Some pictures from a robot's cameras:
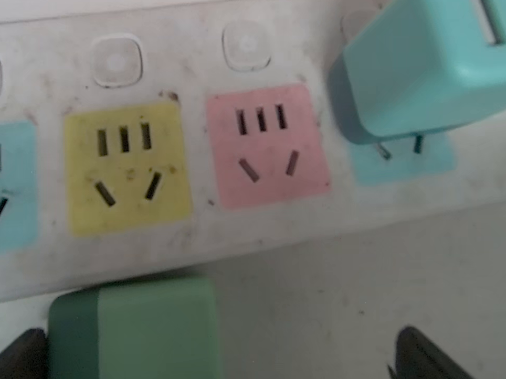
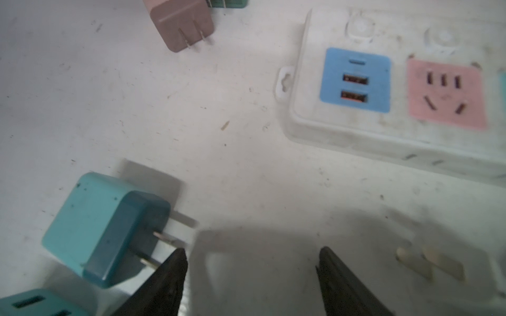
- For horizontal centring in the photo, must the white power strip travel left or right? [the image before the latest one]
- right
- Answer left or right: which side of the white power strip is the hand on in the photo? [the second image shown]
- left
